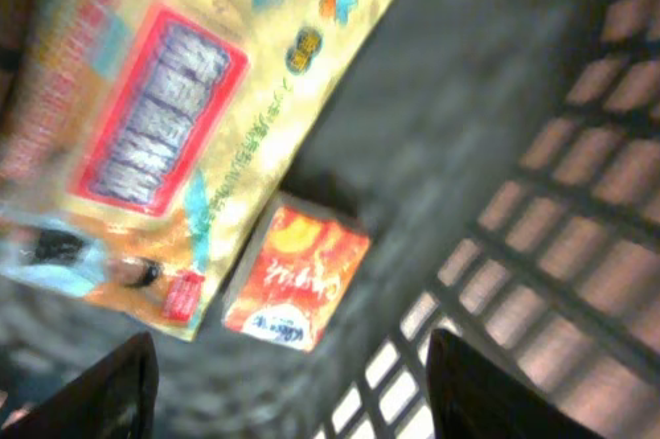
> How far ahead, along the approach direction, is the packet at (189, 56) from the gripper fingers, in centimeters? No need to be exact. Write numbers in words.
twelve centimetres
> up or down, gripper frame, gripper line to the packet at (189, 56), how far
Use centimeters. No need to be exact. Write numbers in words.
up five centimetres
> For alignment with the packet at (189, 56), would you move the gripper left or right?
left
